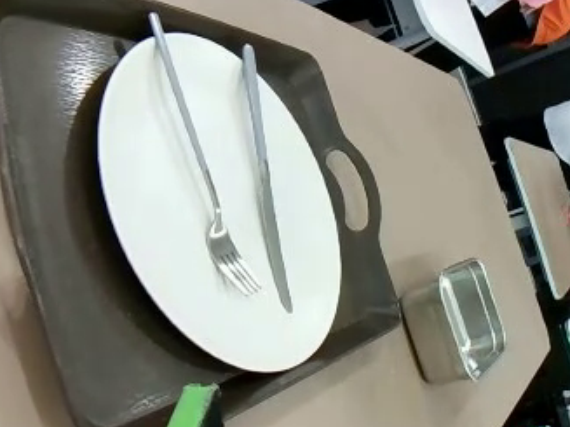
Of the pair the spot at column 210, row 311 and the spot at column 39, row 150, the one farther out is the spot at column 210, row 311.
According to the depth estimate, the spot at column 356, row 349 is 52.3 cm from the camera.
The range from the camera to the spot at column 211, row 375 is 40.5 cm.
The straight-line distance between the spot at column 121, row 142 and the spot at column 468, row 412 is 55.2 cm.
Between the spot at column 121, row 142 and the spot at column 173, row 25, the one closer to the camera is the spot at column 121, row 142.
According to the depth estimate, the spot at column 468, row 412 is 72.6 cm from the camera.
